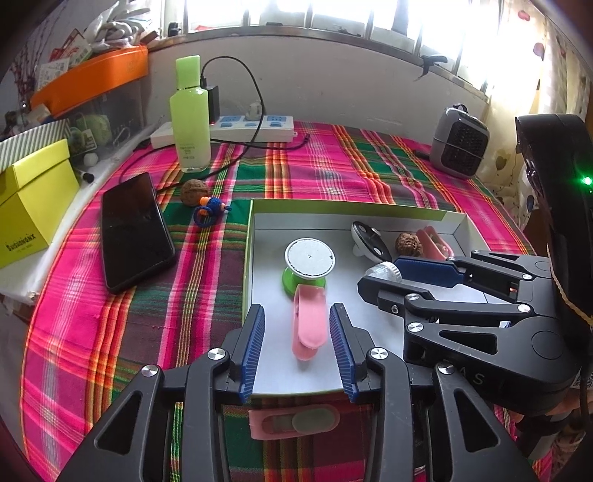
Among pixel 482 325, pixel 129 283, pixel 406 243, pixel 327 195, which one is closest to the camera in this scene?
pixel 482 325

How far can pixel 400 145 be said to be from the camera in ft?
1.350

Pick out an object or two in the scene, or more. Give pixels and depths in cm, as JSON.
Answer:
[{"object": "phone", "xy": [135, 230], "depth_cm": 18.2}, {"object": "pink case", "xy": [295, 423], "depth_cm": 9.6}, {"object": "plaid cloth", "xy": [334, 163], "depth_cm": 30.7}, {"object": "lime-edged tray", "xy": [348, 206], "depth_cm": 19.4}]

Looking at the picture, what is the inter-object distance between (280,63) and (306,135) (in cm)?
22.0

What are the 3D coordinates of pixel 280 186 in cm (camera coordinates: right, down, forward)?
(-1.8, -7.5, 25.5)

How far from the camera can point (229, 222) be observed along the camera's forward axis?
0.685ft

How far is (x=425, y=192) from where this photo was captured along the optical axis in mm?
283

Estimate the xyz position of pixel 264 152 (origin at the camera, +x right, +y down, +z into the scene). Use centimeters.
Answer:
(-4.7, -14.6, 31.1)

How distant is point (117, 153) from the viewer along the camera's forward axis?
1.039ft

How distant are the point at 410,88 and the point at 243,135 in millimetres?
447

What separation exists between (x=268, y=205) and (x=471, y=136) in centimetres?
40.0

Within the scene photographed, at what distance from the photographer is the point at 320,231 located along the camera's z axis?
21.2cm

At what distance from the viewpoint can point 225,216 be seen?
8.43 inches

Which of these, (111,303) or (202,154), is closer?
(111,303)

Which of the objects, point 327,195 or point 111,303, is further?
point 327,195

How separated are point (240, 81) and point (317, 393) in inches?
22.12

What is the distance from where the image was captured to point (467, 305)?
8.2cm

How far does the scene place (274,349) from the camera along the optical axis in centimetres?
14.1
